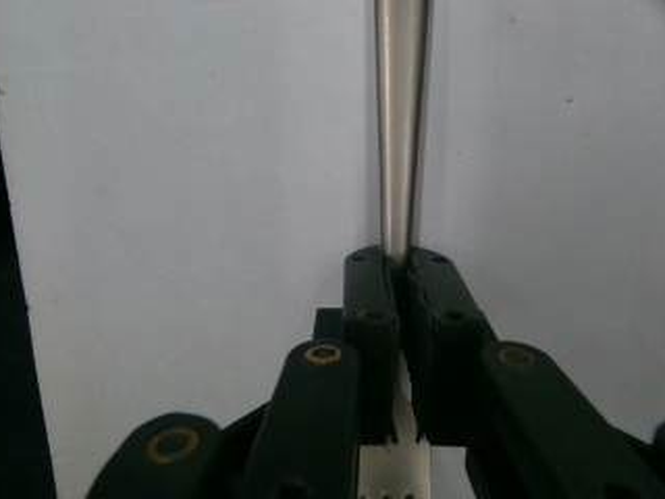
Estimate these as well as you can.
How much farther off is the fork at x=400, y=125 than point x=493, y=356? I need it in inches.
The fork at x=400, y=125 is farther by 1.0 in.
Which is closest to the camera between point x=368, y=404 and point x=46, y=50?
Should be point x=368, y=404.
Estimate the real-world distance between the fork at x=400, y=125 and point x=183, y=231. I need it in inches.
It comes to 2.1 in.
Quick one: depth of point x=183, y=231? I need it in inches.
That's 4.1 in.
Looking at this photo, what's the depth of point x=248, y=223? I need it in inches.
I'd estimate 4.1 in.
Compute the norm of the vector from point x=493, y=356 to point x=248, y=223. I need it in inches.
That's roughly 2.4 in.
